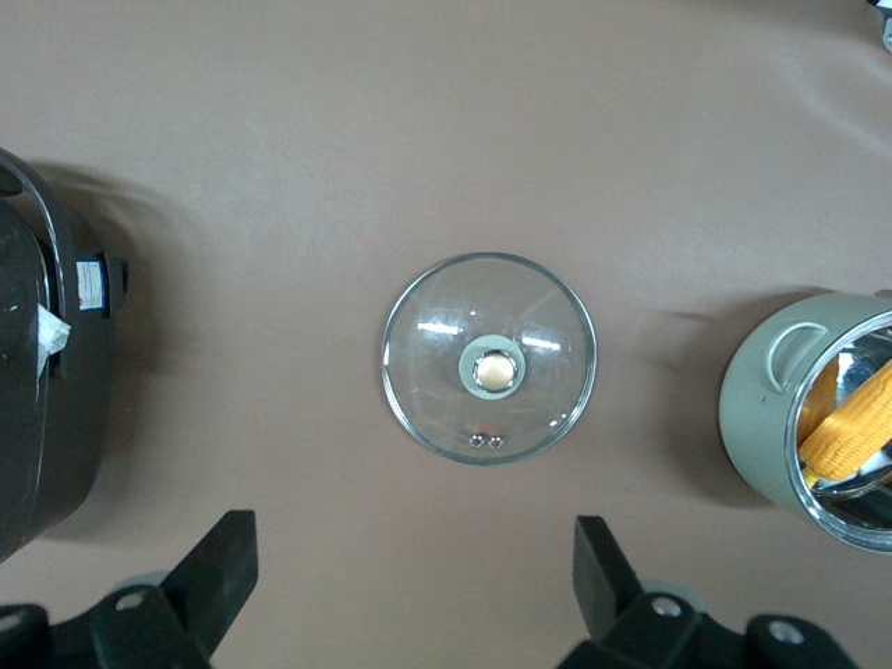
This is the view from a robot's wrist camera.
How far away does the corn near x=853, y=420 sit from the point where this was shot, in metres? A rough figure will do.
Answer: Roughly 0.54 metres.
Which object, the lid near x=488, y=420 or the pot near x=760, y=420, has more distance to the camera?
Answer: The lid, by depth.
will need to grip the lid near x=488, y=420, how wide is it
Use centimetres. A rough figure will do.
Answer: 24 centimetres wide.
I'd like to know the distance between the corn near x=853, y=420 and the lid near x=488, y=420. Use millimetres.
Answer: approx 370 millimetres
